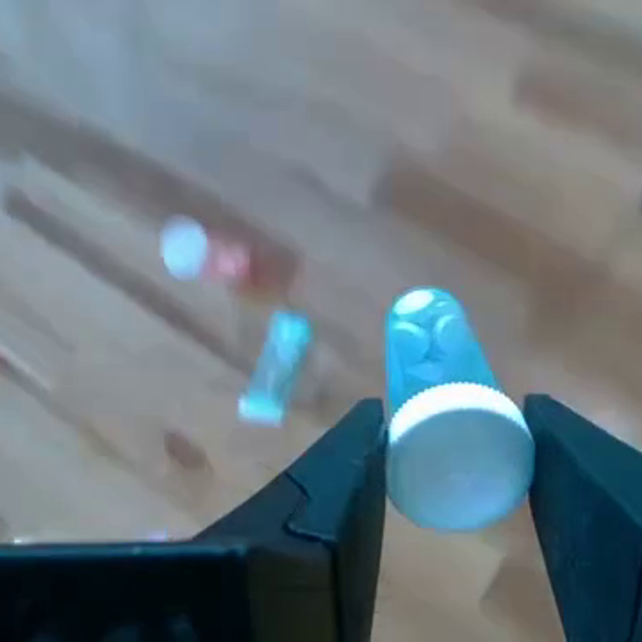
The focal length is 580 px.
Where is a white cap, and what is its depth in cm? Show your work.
Position in the image: (460, 444)
Edges: (460, 384), (460, 530)
Size in the image = 530 - 384 = 146 px
Real size ≈ 2.4 cm
Distance from the camera = focal length × real size / size in the image = 580 × 2.4 / 146 = 9.5 cm
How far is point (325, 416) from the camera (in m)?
0.353
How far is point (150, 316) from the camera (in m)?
0.384
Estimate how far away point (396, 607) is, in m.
0.337
